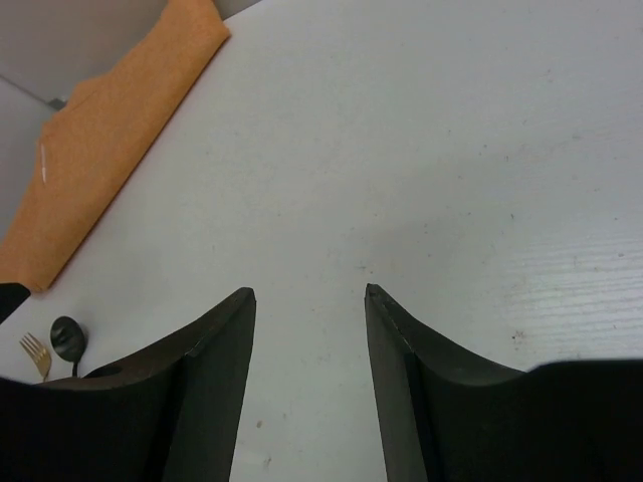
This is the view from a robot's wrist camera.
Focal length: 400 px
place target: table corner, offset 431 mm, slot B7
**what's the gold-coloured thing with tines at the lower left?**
a fork

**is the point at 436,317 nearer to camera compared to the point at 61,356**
Yes.

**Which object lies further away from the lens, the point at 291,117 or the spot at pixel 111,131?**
spot at pixel 111,131

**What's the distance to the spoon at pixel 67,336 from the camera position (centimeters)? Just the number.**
44.1

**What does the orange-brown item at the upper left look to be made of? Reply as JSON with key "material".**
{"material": "fabric"}

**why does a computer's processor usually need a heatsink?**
It carries away the heat the processor makes so it doesn't overheat.

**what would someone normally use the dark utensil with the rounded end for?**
scooping or eating food

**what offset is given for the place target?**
431 mm

